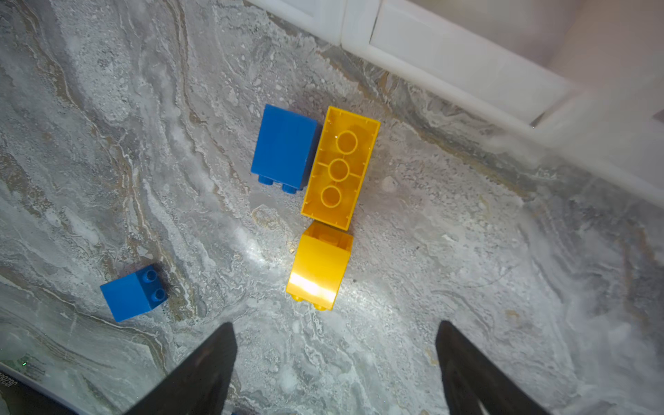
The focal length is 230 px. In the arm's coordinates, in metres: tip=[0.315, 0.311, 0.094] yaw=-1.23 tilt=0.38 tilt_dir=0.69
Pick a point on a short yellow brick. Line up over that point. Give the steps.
Short yellow brick: at (318, 266)
Going straight down, the gripper lands at: (344, 283)
Error right in the image ≈ -0.016 m
Error up in the image ≈ 0.009 m
Image right, in the arm's axes = (cos(yaw), sin(yaw)) = (cos(-1.23), sin(-1.23)) = (0.334, -0.942)
Image up, in the arm's axes = (-sin(yaw), cos(yaw)) = (0.942, 0.334)
Move = error right * image right + error up * image up = -0.016 * (0.334, -0.942) + 0.009 * (0.942, 0.334) = (0.003, 0.018) m
Goal = tip + move = (0.315, 0.311) + (0.003, 0.018) = (0.318, 0.329) m
Distance to move = sqrt(0.003^2 + 0.018^2) = 0.018 m
Already lined up (within 0.02 m)? 0.018 < 0.02, so yes
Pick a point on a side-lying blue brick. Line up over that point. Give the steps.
Side-lying blue brick: at (283, 147)
Going straight down, the gripper lands at: (344, 283)
Error right in the image ≈ -0.037 m
Error up in the image ≈ 0.076 m
Image right, in the arm's axes = (cos(yaw), sin(yaw)) = (cos(-1.23), sin(-1.23)) = (0.334, -0.942)
Image up, in the arm's axes = (-sin(yaw), cos(yaw)) = (0.942, 0.334)
Move = error right * image right + error up * image up = -0.037 * (0.334, -0.942) + 0.076 * (0.942, 0.334) = (0.059, 0.060) m
Goal = tip + move = (0.315, 0.311) + (0.059, 0.060) = (0.374, 0.371) m
Distance to move = sqrt(0.059^2 + 0.060^2) = 0.084 m
Already lined up (within 0.02 m)? 0.084 >= 0.02, so no
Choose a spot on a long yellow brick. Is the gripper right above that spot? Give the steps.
Long yellow brick: at (339, 169)
Going straight down, the gripper lands at: (344, 283)
Error right in the image ≈ -0.005 m
Error up in the image ≈ 0.064 m
Image right, in the arm's axes = (cos(yaw), sin(yaw)) = (cos(-1.23), sin(-1.23)) = (0.334, -0.942)
Image up, in the arm's axes = (-sin(yaw), cos(yaw)) = (0.942, 0.334)
Move = error right * image right + error up * image up = -0.005 * (0.334, -0.942) + 0.064 * (0.942, 0.334) = (0.059, 0.026) m
Goal = tip + move = (0.315, 0.311) + (0.059, 0.026) = (0.374, 0.337) m
Distance to move = sqrt(0.059^2 + 0.026^2) = 0.064 m
Lined up (within 0.02 m)? 0.064 >= 0.02, so no
